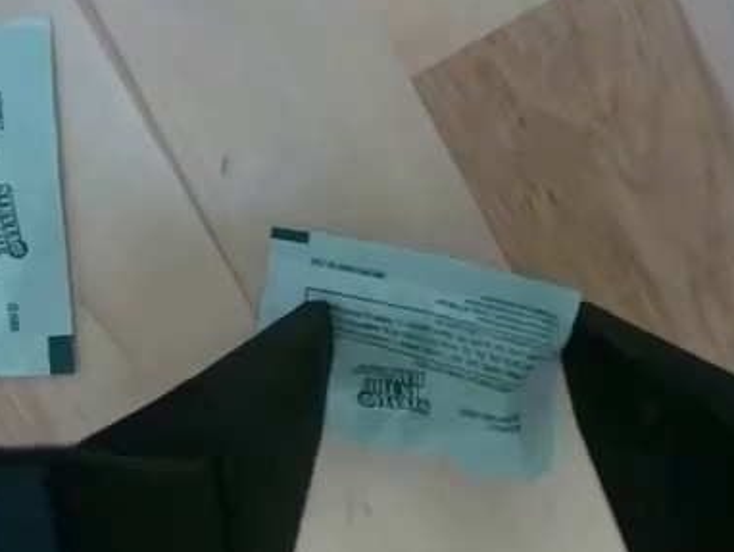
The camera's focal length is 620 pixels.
Laterally, the sachet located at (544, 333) lies away from the gripper tips by 0.6 inches right.
The camera is separated from the sachet by 4.1 inches.
